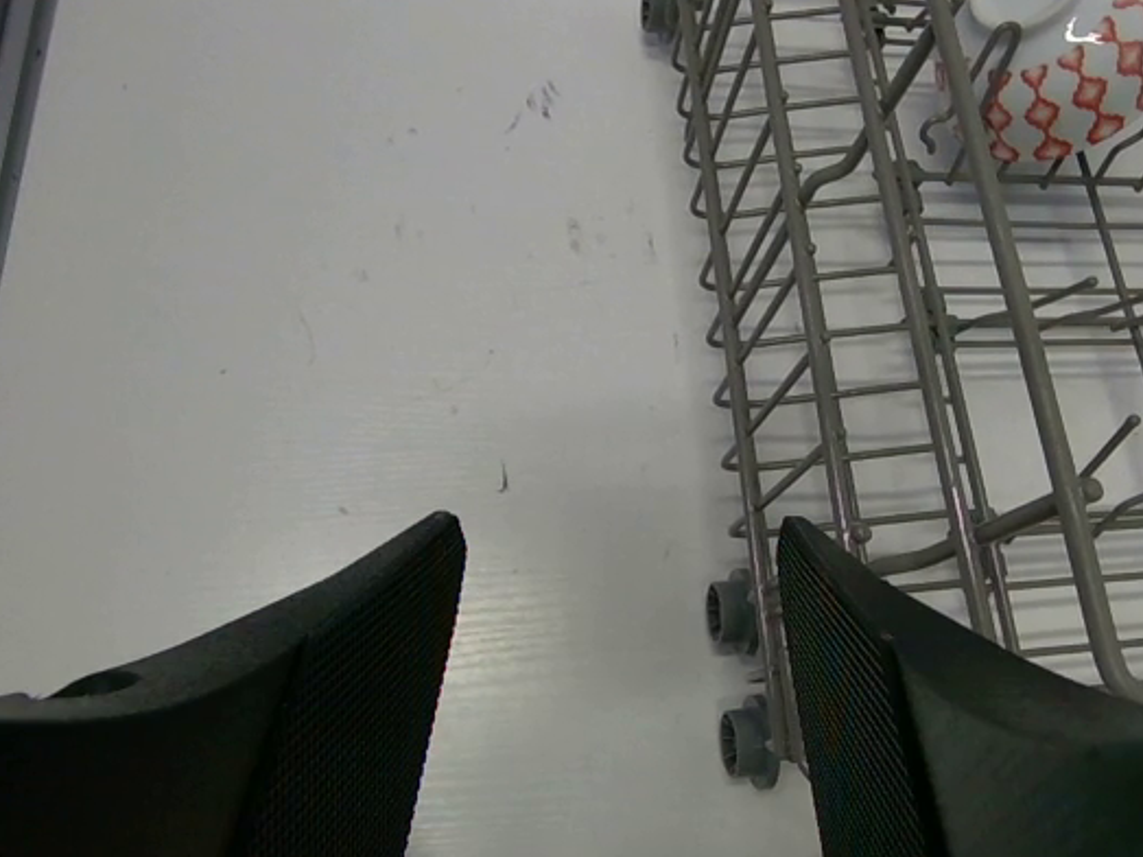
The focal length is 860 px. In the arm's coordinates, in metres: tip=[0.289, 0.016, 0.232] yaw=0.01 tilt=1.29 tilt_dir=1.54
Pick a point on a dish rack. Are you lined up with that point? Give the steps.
Dish rack: at (1050, 392)
Going straight down, the gripper lands at: (550, 683)
Gap right in the picture ≈ 0.082 m
Gap up in the picture ≈ 0.030 m
Picture right, in the arm's axes = (cos(yaw), sin(yaw)) = (cos(0.01), sin(0.01)) = (1.000, 0.010)
Picture up, in the arm's axes = (-sin(yaw), cos(yaw)) = (-0.010, 1.000)
Move = gap right * picture right + gap up * picture up = 0.082 * (1.000, 0.010) + 0.030 * (-0.010, 1.000) = (0.082, 0.031) m
New position = tip + move = (0.289, 0.016) + (0.082, 0.031) = (0.371, 0.047) m
Length of the move = sqrt(0.082^2 + 0.031^2) = 0.088 m
Lined up (within 0.02 m)? 0.088 >= 0.02, so no
